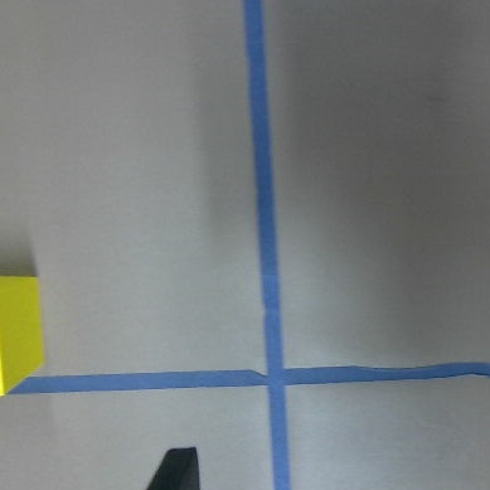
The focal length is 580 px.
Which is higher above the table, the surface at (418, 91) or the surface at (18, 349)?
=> the surface at (18, 349)
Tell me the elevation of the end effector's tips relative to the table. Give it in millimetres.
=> 177 millimetres
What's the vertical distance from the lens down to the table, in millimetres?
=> 326 millimetres
